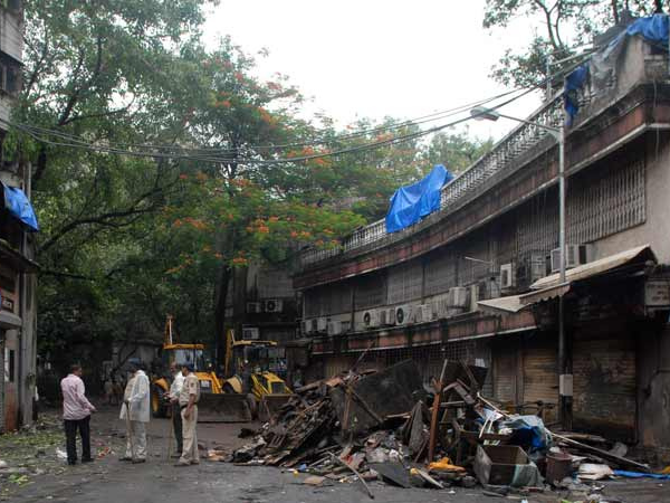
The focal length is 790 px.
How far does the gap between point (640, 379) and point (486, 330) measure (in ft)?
23.4

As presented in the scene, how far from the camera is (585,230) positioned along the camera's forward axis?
16.7m

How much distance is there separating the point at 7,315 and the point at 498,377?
13170 millimetres

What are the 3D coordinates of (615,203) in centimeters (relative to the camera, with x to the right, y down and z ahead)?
(556, -94, 1551)

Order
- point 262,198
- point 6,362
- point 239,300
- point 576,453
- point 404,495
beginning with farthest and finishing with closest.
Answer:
1. point 239,300
2. point 262,198
3. point 6,362
4. point 576,453
5. point 404,495

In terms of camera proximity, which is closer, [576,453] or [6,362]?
[576,453]

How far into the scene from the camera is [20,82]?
22850mm

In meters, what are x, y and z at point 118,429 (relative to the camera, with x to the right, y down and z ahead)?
(-6.60, 5.45, 24.17)

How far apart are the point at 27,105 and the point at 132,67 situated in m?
3.00

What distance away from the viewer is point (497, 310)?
54.6 feet

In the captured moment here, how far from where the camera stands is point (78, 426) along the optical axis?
1509 cm

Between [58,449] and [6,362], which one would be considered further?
[6,362]

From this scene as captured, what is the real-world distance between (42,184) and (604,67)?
18415 millimetres

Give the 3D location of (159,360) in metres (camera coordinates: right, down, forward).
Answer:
(-8.72, 5.40, 39.19)

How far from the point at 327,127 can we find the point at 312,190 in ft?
10.6

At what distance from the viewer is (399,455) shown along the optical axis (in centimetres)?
1412

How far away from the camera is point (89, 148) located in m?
22.3

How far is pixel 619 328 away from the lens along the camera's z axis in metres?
15.2

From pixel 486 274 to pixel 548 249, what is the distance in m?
4.26

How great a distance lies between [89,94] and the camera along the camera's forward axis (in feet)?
74.7

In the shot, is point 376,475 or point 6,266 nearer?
point 376,475

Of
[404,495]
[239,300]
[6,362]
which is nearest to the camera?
[404,495]

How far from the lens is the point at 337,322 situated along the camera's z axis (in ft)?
113
